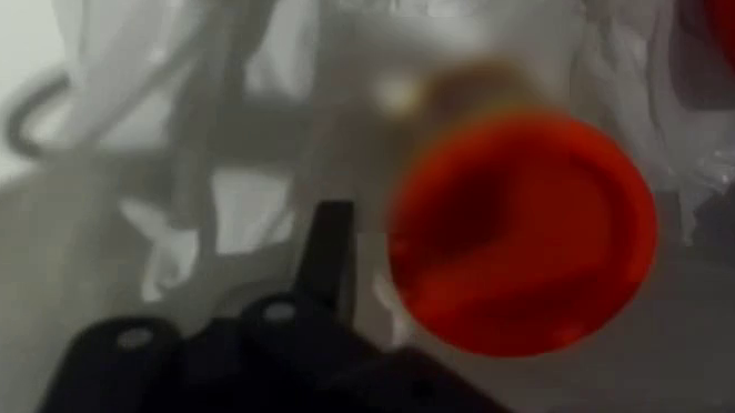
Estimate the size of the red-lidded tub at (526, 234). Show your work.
Physical size ≈ 4.7 cm
Edges: (432, 332), (578, 121)
Size in pixels = √((578 - 432)² + (332 - 121)²) = 257 px
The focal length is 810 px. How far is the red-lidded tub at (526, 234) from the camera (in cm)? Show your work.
Distance = focal length · physical size / size in pixels = 810 · 4.7 / 257 = 14.8 cm
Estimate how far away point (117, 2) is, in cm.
17.9
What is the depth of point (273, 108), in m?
0.191
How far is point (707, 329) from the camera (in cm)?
23.8
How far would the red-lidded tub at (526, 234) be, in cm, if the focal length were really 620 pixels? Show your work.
Distance = focal length · physical size / size in pixels = 620 · 4.7 / 257 = 11.3 cm
